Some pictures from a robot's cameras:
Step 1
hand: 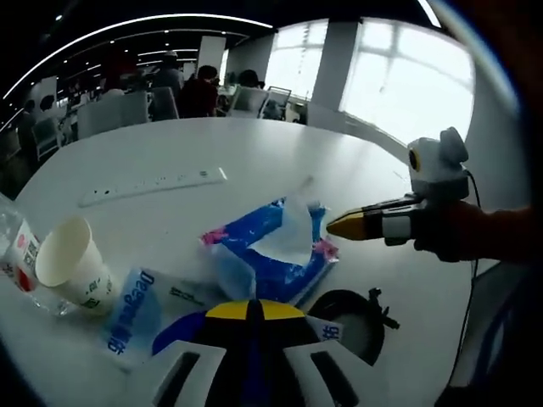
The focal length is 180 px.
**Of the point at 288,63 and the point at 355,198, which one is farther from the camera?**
The point at 288,63.

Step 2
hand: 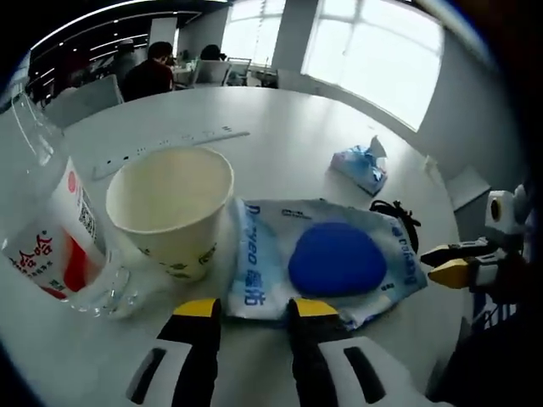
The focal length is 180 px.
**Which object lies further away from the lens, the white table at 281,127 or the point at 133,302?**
The white table at 281,127.

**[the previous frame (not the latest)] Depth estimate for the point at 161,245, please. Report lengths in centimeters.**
20.5 centimetres.

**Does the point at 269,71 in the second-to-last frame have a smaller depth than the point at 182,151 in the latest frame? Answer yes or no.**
No.

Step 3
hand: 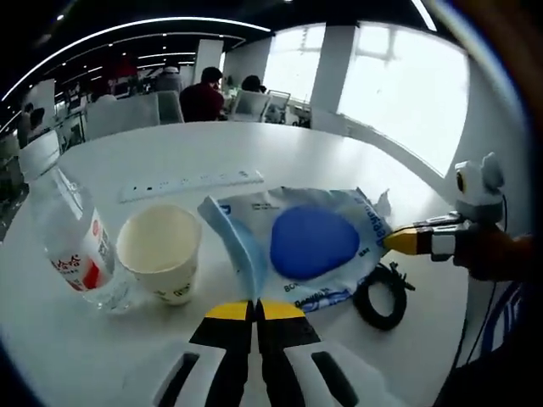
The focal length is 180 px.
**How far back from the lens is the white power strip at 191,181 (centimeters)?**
34.1 centimetres.

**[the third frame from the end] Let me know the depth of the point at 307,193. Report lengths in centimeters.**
33.5 centimetres.

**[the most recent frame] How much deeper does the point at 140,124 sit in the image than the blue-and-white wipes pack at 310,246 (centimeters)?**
63.4 centimetres.

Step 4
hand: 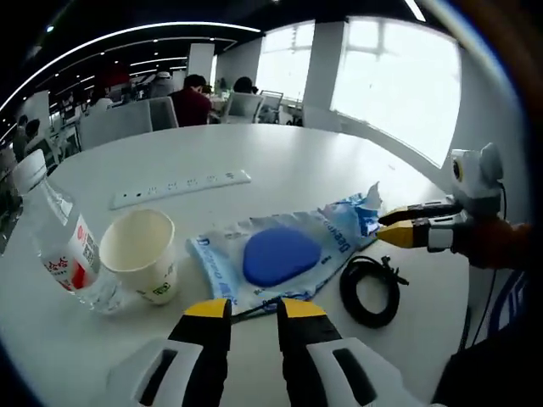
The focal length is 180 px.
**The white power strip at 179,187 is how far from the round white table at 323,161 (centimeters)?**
41.2 centimetres.

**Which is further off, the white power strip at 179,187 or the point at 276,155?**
The point at 276,155.

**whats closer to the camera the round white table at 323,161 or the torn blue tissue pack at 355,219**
The torn blue tissue pack.

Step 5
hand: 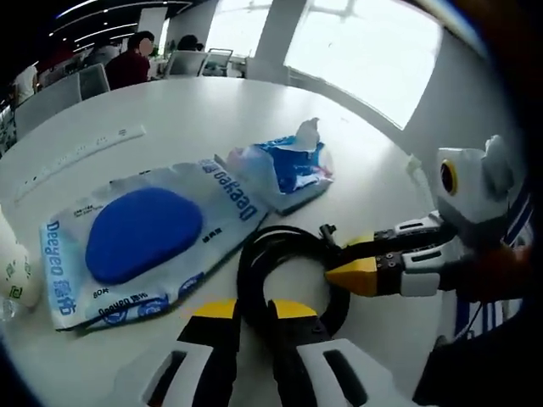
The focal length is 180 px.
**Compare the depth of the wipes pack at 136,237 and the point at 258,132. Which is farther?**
The point at 258,132.

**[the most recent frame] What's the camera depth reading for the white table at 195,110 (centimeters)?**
32.9 centimetres.

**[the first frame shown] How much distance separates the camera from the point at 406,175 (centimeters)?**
60.9 centimetres.

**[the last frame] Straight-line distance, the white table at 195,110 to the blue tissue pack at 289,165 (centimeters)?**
28.0 centimetres.

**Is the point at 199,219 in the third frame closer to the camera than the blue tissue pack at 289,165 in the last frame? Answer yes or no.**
No.

